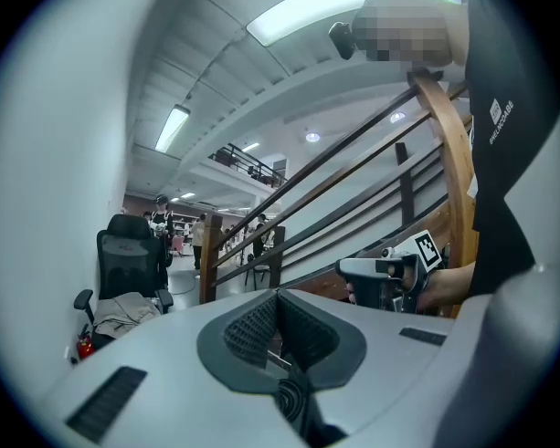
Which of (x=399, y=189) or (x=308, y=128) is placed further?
(x=308, y=128)

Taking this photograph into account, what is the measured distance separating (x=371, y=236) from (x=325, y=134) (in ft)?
16.009

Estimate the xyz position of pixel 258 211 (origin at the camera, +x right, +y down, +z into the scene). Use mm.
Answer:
(-182, -107, 1136)

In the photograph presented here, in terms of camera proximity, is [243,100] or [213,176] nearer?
[243,100]

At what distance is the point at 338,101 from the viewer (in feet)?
11.393

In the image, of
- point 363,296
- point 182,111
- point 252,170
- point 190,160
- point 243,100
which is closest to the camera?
point 363,296

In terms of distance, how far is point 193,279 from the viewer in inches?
101.89

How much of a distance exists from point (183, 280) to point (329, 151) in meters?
3.299

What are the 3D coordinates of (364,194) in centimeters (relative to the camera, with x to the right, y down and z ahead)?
(47.4, -16.4, 70.8)

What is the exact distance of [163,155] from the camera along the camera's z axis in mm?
2341

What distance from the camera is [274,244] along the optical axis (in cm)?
261.1

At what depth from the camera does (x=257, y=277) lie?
10.195 ft

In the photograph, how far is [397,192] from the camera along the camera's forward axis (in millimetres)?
1719

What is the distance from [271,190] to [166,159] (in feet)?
11.423

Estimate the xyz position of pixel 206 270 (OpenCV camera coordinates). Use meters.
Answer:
(-0.854, 0.543, 1.443)

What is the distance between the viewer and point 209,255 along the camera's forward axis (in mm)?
1469

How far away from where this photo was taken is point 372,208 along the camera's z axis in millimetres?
1928

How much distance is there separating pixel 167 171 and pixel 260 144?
146.06 inches

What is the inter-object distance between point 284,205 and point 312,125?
13.067 ft

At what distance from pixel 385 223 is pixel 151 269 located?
284.6 centimetres

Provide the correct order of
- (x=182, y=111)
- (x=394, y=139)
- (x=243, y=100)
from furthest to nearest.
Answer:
(x=243, y=100) > (x=182, y=111) > (x=394, y=139)

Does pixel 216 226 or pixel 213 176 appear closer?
pixel 216 226

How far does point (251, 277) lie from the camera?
2.980m
